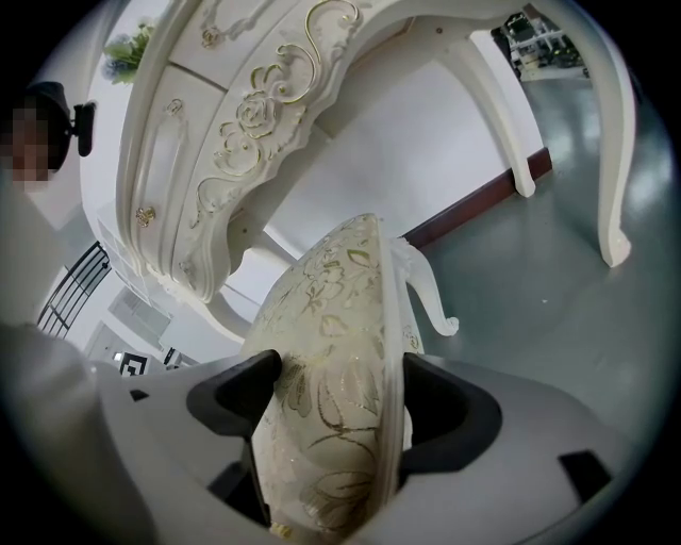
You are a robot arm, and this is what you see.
Looking at this photo, what's the depth of pixel x=416, y=218, in m?
0.554 metres

Work out whether pixel x=455, y=174 or pixel x=212, y=263 is the more distant one.
pixel x=455, y=174

What distance separates pixel x=462, y=196 from the camera, in m?
0.454 metres

What's the camera depth reading for pixel x=261, y=204, in m?
0.460 metres

How far back from the lens is pixel x=187, y=276, in m?
0.210 metres

Camera distance of pixel x=192, y=240, in m?
0.175 metres

